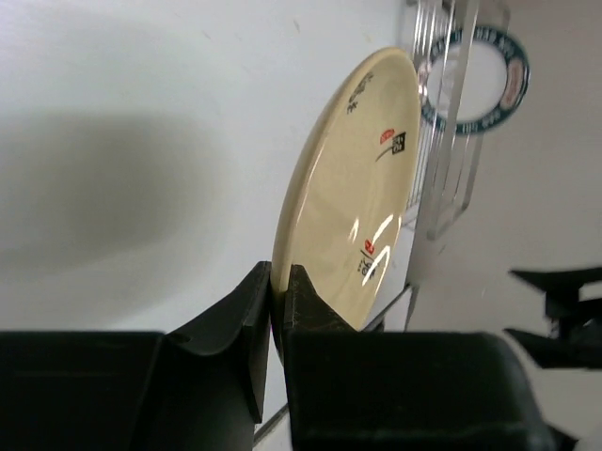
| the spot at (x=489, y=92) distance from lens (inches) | 25 |
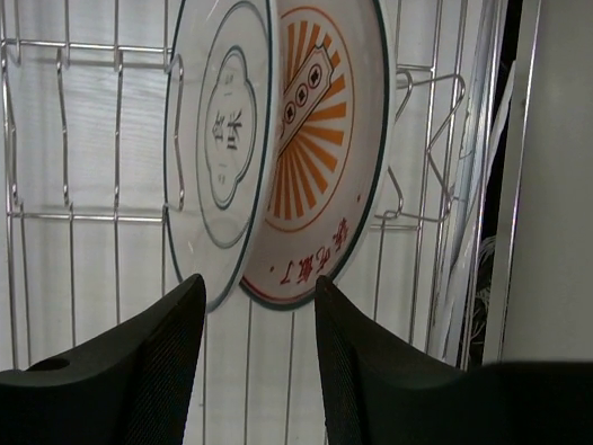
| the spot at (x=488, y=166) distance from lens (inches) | 14 |
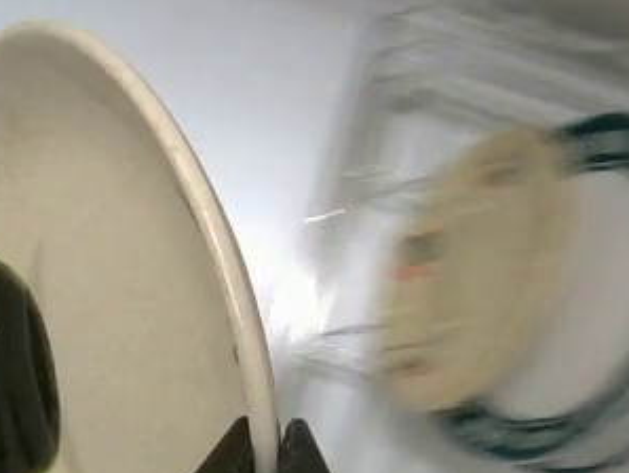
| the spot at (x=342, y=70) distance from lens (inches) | 21 |
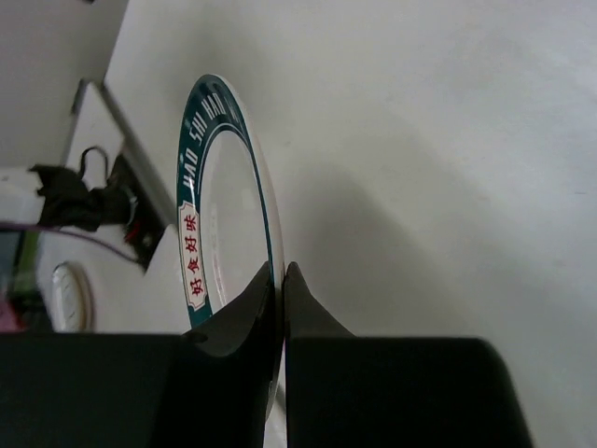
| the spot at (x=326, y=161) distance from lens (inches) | 14 |
